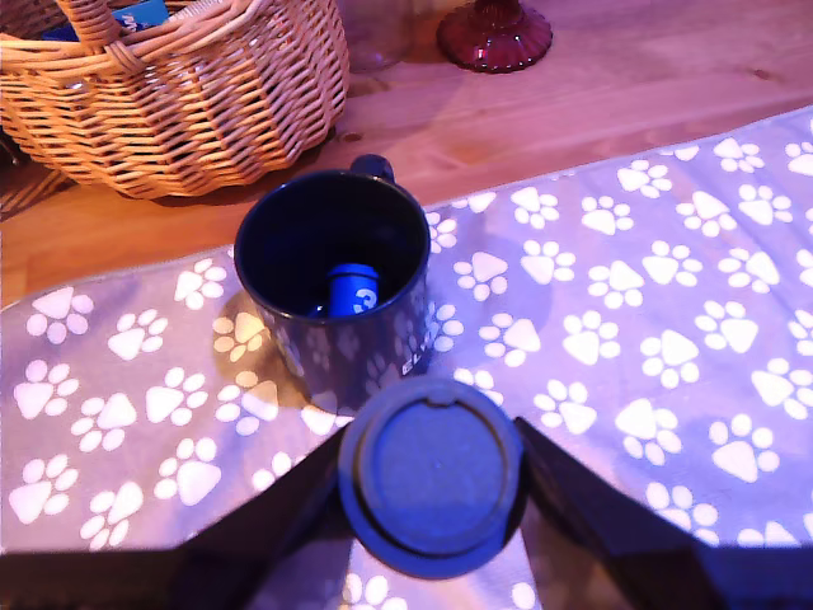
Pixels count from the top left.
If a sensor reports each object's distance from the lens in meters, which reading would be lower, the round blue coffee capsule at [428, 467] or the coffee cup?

The round blue coffee capsule.

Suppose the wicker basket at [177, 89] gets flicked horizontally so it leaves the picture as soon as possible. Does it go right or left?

Left.

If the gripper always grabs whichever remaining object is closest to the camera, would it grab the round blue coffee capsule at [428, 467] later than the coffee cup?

No.

